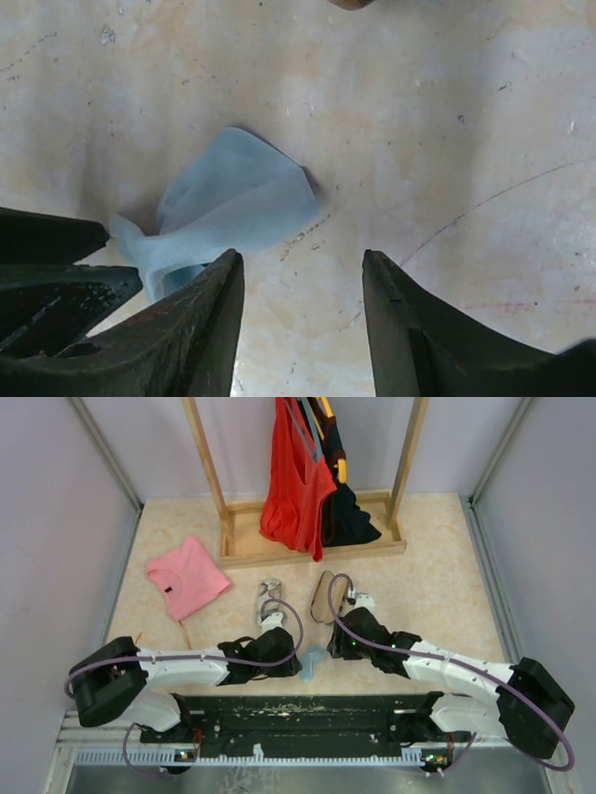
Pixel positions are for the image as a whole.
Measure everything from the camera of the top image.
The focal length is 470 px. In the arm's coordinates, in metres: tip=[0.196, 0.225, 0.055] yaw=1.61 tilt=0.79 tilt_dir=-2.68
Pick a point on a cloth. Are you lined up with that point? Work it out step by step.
Cloth: pixel (235, 209)
Spot straight below the gripper: (350, 227)
Offset right in the picture ≈ -0.045 m
Offset up in the picture ≈ 0.007 m
Picture right, in the arm's axes = (cos(yaw), sin(yaw)) = (cos(1.61), sin(1.61)) = (-0.039, 0.999)
Picture up, in the arm's axes = (-sin(yaw), cos(yaw)) = (-0.999, -0.039)
Move = offset right × picture right + offset up × picture up = -0.045 × (-0.039, 0.999) + 0.007 × (-0.999, -0.039) = (-0.005, -0.045) m
Target = tip + move = (0.196, 0.225) + (-0.005, -0.045) = (0.191, 0.180) m
Distance to move = √((-0.005)² + (-0.045)²) = 0.045 m
Lined up (within 0.02 m)? 0.045 ≥ 0.02, so no
